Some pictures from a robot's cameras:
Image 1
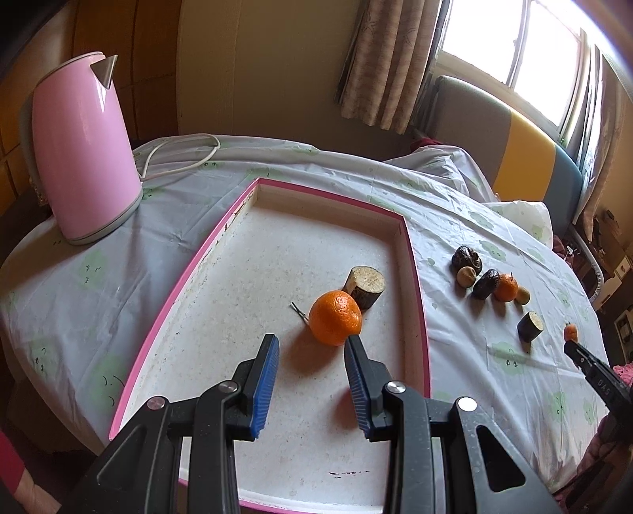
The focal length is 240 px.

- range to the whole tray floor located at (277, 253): 9.3 inches
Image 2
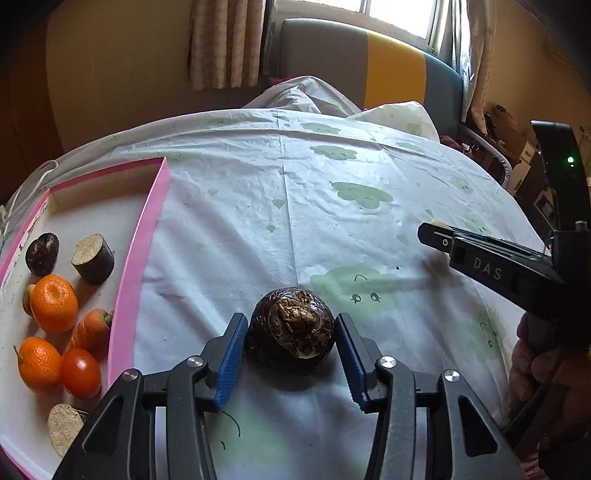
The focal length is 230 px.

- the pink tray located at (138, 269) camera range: 5.0 inches
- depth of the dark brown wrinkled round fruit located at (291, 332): 4.0 inches
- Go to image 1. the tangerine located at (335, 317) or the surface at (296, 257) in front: The tangerine located at (335, 317)
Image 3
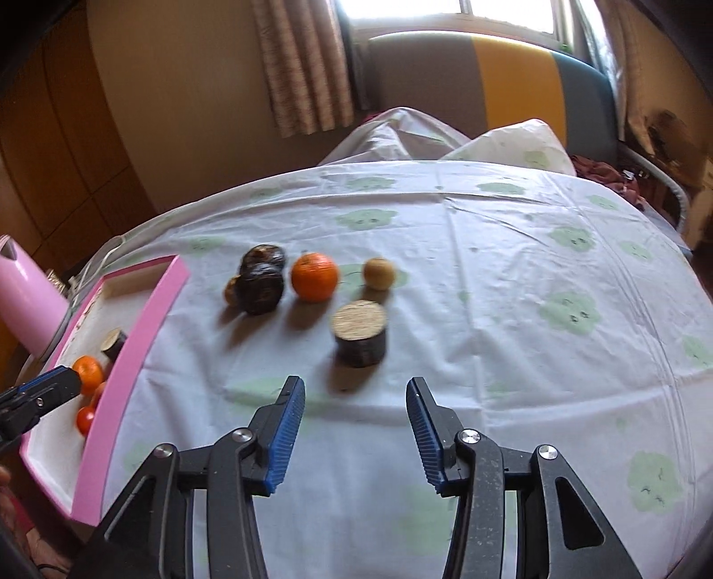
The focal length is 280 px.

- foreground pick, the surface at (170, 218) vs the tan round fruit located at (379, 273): The tan round fruit located at (379, 273)
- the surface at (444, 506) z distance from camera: 4.2 inches
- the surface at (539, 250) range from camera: 8.5 inches
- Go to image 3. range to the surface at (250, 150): 43.4 inches
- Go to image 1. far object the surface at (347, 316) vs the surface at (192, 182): The surface at (192, 182)
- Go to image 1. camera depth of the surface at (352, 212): 11.2 inches
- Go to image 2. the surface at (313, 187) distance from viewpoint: 8.9 inches
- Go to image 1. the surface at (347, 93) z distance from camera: 33.3 inches
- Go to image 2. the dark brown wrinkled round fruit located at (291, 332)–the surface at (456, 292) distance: 6.0 inches
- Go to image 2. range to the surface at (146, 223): 5.7 inches
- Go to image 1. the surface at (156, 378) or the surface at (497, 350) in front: The surface at (156, 378)
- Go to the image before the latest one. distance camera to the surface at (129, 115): 33.3 inches
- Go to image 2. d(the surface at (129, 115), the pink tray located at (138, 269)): 53.3 inches
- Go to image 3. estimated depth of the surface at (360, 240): 10.4 inches
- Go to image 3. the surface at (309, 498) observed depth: 4.7 inches
